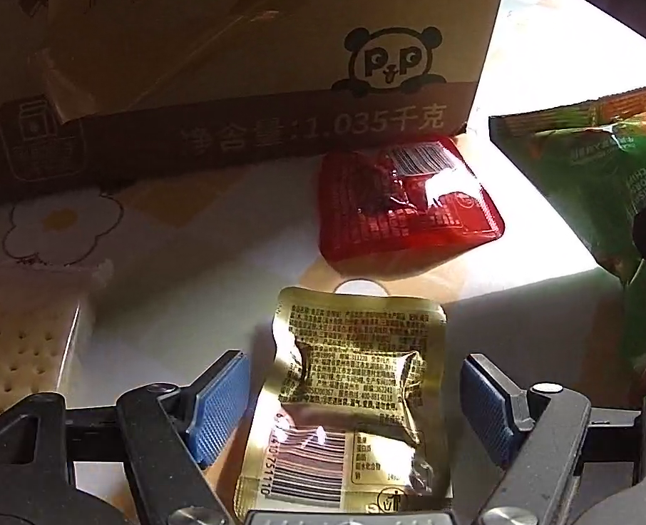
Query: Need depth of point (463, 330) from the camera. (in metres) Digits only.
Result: 0.187
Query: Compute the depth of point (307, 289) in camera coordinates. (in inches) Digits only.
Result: 7.4
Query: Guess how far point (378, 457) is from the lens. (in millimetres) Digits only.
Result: 146
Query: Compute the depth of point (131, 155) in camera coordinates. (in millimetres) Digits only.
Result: 221
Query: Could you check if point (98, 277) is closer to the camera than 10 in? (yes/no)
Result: Yes
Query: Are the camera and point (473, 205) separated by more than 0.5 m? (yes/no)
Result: No
